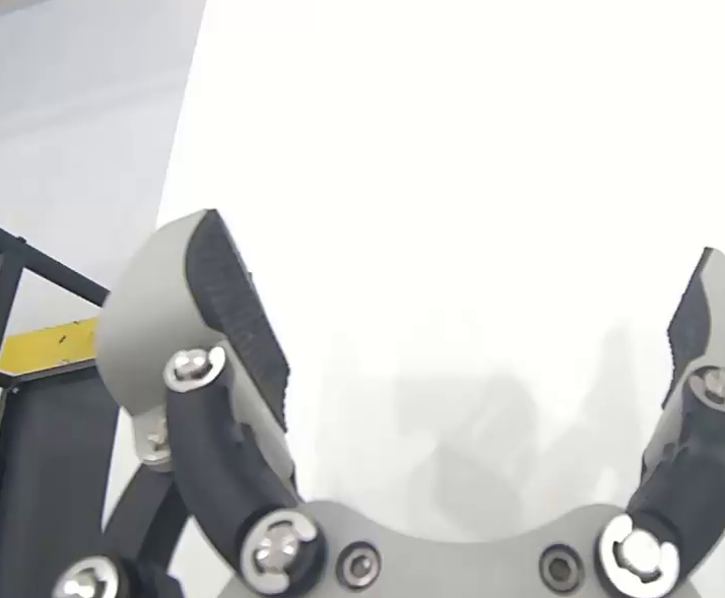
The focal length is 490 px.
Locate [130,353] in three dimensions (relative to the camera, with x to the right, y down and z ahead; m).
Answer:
(-0.040, 0.009, 0.094)

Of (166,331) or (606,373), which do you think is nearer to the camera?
(166,331)

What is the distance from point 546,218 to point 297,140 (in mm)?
136

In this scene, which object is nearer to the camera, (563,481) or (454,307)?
(563,481)

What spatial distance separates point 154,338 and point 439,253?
135 mm

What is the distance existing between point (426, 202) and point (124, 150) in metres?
1.126

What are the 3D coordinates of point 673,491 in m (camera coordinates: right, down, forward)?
(0.044, 0.028, 0.066)

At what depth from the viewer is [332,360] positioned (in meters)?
0.202

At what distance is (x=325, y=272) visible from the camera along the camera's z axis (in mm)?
219

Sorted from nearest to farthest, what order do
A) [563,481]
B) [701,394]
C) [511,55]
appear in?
[701,394] < [563,481] < [511,55]

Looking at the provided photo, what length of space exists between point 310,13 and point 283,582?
1.050 feet

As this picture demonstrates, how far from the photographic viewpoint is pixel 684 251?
0.177m

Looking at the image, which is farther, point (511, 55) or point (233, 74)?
point (233, 74)

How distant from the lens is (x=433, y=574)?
62 millimetres

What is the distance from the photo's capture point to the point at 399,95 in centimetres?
24.9

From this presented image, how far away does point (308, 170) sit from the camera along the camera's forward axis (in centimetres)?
24.5

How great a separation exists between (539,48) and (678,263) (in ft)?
0.463

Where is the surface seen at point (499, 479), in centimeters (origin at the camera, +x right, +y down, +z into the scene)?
(4.6, 6.2, 16.9)

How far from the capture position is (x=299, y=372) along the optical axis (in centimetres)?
20.3

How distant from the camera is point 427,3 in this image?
0.273 metres

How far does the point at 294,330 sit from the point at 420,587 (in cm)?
15.6

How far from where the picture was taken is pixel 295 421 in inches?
7.69

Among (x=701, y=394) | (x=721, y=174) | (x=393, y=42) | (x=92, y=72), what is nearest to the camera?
(x=701, y=394)
